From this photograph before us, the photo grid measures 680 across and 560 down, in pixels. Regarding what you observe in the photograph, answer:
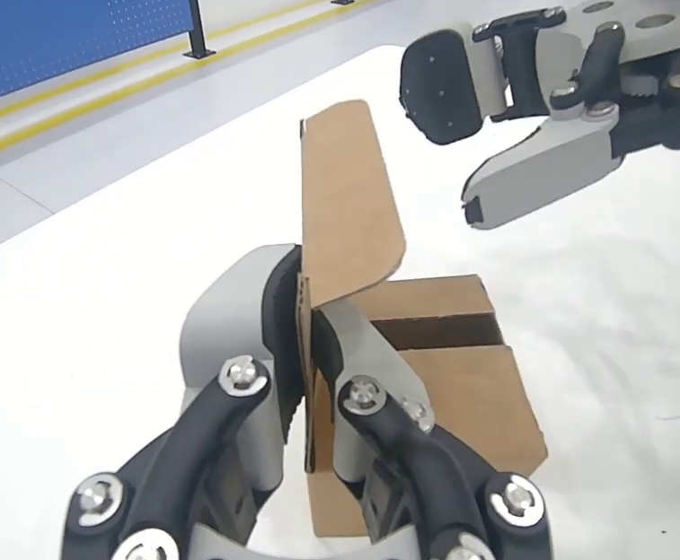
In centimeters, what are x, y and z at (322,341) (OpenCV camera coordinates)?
(-0.4, 1.5, 10.5)

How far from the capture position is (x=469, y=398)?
0.144 m

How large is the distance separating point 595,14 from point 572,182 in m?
0.086

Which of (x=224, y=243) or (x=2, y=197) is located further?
(x=2, y=197)

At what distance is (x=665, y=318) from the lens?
0.301 metres

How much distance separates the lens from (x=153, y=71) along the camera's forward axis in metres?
2.079

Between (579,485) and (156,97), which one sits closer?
(579,485)

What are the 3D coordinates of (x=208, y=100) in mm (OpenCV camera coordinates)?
(-597, -822, 1907)

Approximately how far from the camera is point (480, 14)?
9.434 feet

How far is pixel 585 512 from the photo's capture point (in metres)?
0.209

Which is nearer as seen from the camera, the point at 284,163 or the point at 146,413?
the point at 146,413

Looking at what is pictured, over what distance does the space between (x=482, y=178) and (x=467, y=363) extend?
6.1 cm

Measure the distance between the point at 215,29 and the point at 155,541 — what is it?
279.3 centimetres

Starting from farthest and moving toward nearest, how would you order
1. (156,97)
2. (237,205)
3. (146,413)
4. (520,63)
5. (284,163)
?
(156,97)
(284,163)
(237,205)
(146,413)
(520,63)

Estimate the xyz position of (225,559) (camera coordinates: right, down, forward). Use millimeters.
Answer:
(-16, 40, 59)

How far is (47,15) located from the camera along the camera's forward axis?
1597 mm

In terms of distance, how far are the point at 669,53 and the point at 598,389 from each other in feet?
0.607

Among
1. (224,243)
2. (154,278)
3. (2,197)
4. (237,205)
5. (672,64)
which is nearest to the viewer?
(672,64)

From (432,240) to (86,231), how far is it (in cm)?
28.1

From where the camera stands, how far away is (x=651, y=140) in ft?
0.460

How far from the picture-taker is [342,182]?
0.362ft

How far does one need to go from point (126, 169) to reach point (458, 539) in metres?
1.699

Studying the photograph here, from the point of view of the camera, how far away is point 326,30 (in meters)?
2.643
